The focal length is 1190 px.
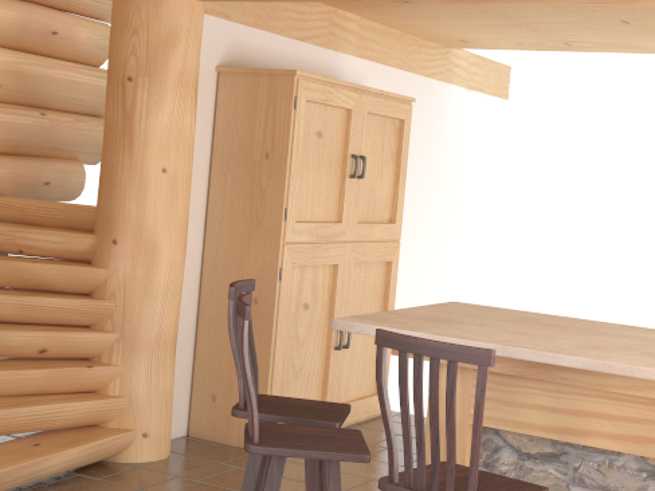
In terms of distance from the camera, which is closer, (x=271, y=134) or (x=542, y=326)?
(x=542, y=326)

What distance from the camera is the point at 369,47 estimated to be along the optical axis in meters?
9.55

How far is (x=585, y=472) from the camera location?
4.07 metres

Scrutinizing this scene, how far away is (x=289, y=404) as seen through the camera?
4.73 meters

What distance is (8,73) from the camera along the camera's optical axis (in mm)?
7616

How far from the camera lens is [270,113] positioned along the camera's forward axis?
294 inches

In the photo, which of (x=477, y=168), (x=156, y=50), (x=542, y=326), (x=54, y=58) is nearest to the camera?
(x=542, y=326)

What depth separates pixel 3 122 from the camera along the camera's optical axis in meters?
7.62

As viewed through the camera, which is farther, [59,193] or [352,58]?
[352,58]

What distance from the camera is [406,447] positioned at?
3.61 meters

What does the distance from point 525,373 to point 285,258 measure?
3540 mm

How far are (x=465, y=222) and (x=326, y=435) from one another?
7764 millimetres

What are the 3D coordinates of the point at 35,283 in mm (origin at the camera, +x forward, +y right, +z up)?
(6949, -1712, -223)

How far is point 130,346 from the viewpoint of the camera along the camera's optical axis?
22.8 ft

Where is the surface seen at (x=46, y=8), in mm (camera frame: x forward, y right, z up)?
(7956, -1903, 1603)

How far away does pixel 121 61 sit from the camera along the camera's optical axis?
690 centimetres

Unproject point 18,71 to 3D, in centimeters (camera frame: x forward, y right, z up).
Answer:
(769, -202, 114)

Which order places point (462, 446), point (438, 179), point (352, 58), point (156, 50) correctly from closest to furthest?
point (462, 446) < point (156, 50) < point (352, 58) < point (438, 179)

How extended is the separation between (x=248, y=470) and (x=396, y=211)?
4518mm

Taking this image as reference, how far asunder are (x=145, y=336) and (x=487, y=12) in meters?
3.52

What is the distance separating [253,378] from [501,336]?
35.3 inches

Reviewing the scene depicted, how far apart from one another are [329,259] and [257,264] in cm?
67

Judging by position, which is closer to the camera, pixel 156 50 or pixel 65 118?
pixel 156 50
